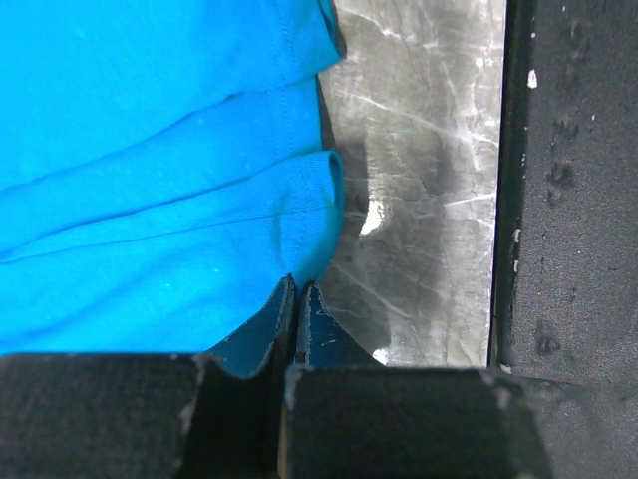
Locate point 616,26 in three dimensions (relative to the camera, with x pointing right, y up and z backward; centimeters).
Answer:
(9.0, 6.5, -11.7)

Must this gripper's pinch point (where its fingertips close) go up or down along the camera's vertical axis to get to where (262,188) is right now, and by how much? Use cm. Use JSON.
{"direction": "up", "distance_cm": 4.1}

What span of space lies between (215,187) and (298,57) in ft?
0.217

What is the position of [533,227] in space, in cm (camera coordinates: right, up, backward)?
(7.6, 0.5, -13.6)

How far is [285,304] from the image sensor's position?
0.373 ft

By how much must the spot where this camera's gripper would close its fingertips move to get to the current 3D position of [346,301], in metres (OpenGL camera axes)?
(0.018, -0.008, -0.018)

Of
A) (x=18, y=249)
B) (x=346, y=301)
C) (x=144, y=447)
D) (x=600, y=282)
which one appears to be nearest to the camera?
(x=144, y=447)

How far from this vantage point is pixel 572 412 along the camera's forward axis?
0.469ft

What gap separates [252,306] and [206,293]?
2.5 cm

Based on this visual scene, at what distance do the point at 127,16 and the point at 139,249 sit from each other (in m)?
0.109

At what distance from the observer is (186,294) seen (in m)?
0.192

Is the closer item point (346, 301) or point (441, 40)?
point (441, 40)

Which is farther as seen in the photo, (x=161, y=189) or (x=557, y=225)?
(x=161, y=189)

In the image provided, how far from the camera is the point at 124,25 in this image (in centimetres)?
17.5

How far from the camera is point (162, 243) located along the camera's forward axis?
193mm

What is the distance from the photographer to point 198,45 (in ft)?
0.540

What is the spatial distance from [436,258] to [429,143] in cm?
4.4

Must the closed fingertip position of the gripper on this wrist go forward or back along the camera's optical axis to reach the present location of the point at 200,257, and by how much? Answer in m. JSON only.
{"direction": "forward", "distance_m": 0.036}

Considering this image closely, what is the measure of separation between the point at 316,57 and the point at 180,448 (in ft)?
0.476

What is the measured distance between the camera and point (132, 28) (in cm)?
17.4

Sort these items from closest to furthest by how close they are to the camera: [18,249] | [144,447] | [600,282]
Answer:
[144,447] → [600,282] → [18,249]

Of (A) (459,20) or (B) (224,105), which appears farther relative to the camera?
(B) (224,105)

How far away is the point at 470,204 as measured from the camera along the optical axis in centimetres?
14.3

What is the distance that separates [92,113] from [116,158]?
25mm

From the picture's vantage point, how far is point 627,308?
130 millimetres

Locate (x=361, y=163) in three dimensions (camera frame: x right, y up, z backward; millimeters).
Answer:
(17, 31, -154)

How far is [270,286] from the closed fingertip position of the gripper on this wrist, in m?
0.030
